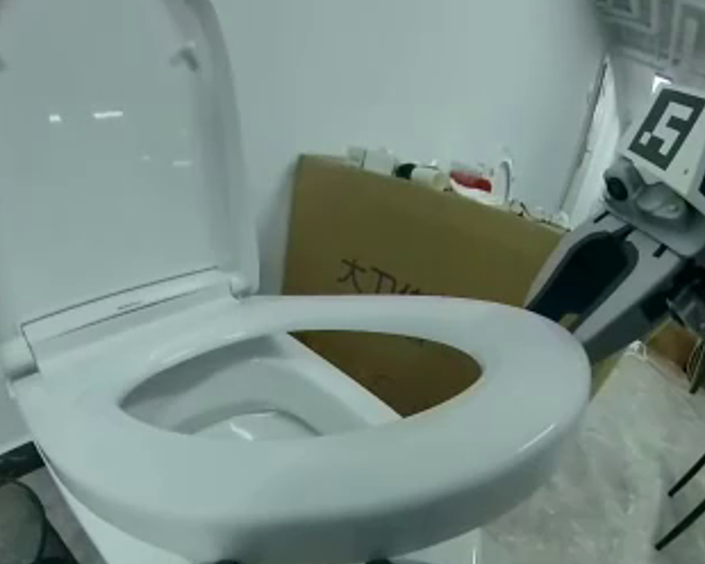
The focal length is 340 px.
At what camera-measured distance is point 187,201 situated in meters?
0.505

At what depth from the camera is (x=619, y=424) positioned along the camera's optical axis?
1265 mm

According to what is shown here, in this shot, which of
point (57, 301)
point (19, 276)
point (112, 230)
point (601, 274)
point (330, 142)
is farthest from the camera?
point (330, 142)

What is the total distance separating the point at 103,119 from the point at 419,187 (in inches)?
22.01

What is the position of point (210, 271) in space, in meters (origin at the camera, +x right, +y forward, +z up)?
(-0.228, 0.543, 0.025)

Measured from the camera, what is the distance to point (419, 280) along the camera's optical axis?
2.469 feet

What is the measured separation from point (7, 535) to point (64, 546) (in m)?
0.236

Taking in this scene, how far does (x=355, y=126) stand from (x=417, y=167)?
0.258m

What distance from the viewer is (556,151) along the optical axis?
2782 mm

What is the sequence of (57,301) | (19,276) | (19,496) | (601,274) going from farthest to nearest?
(19,496)
(57,301)
(19,276)
(601,274)

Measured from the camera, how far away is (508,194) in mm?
1586

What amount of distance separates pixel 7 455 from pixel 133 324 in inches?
23.70

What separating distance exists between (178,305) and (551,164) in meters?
3.153

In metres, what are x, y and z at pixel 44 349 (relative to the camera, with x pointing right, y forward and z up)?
(-0.368, 0.316, -0.055)

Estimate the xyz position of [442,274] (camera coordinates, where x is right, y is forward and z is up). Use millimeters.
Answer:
(182, 717, 20)

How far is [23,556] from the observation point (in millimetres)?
359

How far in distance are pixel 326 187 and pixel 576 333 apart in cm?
75.6

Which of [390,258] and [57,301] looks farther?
[390,258]

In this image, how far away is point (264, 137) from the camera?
33.09 inches

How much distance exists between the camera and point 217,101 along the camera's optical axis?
0.499m

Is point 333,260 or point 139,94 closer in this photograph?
point 139,94

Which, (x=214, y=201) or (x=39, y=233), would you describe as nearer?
(x=39, y=233)

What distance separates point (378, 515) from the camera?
79 millimetres
